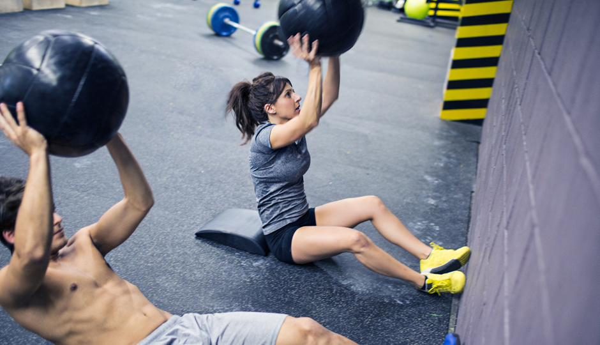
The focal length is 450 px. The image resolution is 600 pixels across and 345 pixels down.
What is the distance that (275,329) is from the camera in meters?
1.52

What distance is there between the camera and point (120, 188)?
2.97 m

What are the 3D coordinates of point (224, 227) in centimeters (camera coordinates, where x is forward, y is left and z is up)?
(255, 43, -31)

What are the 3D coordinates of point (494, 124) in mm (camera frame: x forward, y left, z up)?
(2879, -1241, 304)

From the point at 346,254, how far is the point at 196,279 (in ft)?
2.80

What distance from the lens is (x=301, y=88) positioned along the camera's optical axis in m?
5.20

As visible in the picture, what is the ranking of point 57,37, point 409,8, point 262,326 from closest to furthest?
1. point 57,37
2. point 262,326
3. point 409,8

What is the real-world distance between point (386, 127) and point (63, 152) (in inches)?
142

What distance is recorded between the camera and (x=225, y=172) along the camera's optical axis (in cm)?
335

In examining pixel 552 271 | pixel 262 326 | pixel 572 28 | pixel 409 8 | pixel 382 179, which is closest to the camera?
pixel 552 271

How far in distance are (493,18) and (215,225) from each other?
3518mm

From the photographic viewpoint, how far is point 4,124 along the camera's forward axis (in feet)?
3.66

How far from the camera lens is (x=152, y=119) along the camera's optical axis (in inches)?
158

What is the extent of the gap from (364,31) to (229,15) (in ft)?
10.0

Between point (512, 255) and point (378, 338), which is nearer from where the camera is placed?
point (512, 255)

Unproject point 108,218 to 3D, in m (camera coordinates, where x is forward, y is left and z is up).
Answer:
(1.52, 0.65, -0.15)

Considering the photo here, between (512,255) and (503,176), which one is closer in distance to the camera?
(512,255)

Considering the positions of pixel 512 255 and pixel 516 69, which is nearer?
pixel 512 255

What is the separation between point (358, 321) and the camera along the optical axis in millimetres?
2086

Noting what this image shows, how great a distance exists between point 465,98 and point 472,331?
365cm

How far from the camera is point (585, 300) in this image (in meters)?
0.59

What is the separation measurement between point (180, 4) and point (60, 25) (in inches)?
127

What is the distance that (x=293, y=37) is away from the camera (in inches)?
69.7
